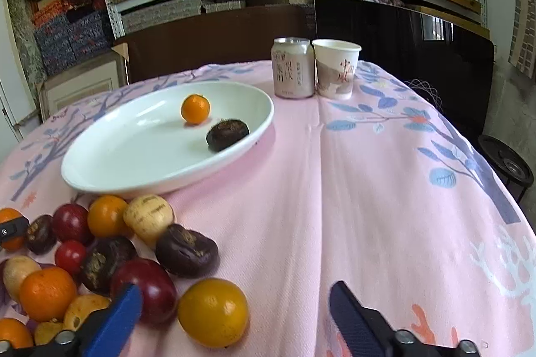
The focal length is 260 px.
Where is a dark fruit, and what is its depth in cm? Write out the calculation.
Position in the image: (227, 135)
Edges: (207, 144), (244, 123)
Size in pixels = √((244 − 207)² + (144 − 123)²) = 43 px
Actual size ≈ 4.2 cm
Distance = focal length × actual size ÷ size in pixels = 260 × 4.2 ÷ 43 = 25.4 cm
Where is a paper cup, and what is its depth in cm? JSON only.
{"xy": [336, 68], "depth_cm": 29.0}
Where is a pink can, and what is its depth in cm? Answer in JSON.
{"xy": [292, 68], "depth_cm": 31.0}
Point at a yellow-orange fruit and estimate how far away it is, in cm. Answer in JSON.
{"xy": [212, 313], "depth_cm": 11.5}
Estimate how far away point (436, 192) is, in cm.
16.8
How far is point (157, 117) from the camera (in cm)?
34.2
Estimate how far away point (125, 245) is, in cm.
16.7
